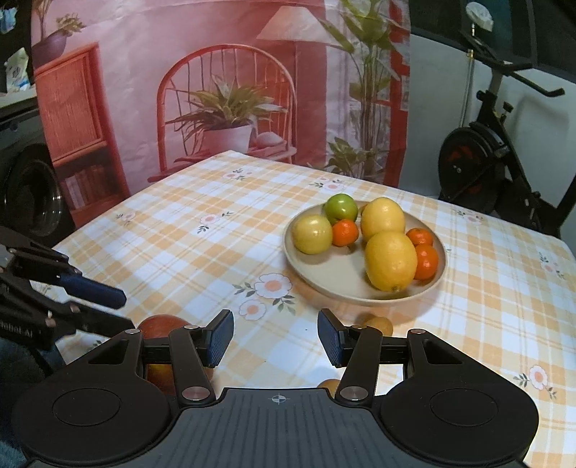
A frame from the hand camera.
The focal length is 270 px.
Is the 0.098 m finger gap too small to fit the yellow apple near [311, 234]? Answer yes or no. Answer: No.
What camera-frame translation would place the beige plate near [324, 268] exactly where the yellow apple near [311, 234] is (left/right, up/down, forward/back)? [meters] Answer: Left by 0.014 m; up by 0.038 m; back by 0.002 m.
